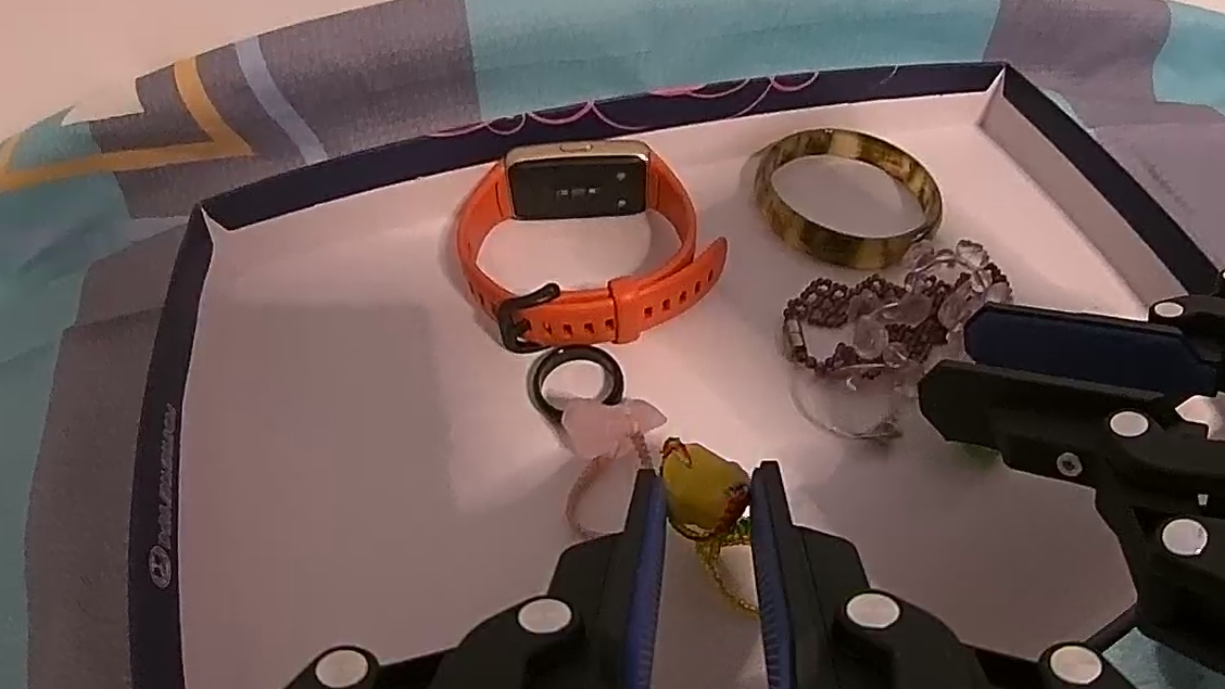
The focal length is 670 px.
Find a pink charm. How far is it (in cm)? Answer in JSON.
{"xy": [603, 431], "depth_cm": 14.3}
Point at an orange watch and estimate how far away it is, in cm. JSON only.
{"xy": [585, 176], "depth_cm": 18.8}
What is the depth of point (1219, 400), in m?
0.17
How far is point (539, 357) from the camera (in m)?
0.17
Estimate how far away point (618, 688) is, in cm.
7.0
